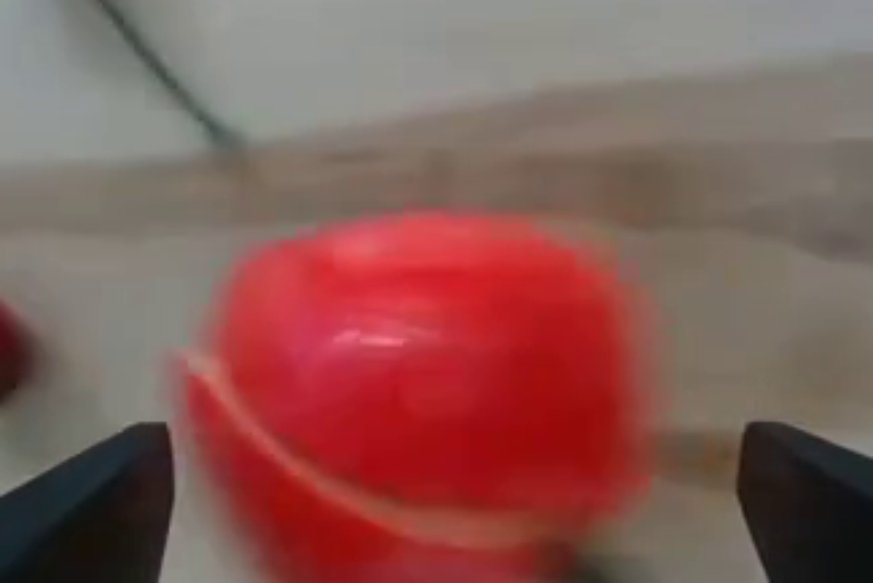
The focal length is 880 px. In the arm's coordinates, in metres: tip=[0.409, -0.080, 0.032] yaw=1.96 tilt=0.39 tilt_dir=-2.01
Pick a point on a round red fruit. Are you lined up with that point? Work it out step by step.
Round red fruit: pixel (417, 436)
Spot straight below the gripper: (484, 457)
Offset right in the image ≈ -0.006 m
Offset up in the image ≈ 0.005 m
Image right, in the arm's axes = (cos(yaw), sin(yaw)) = (cos(1.96), sin(1.96)) = (-0.379, 0.925)
Image up, in the arm's axes = (-sin(yaw), cos(yaw)) = (-0.925, -0.379)
Move = offset right × image right + offset up × image up = -0.006 × (-0.379, 0.925) + 0.005 × (-0.925, -0.379) = (-0.002, -0.007) m
Target = tip + move = (0.409, -0.080) + (-0.002, -0.007) = (0.407, -0.087) m
Length of the move = √((-0.002)² + (-0.007)²) = 0.007 m
Lined up (within 0.02 m)? 0.007 < 0.02, so yes
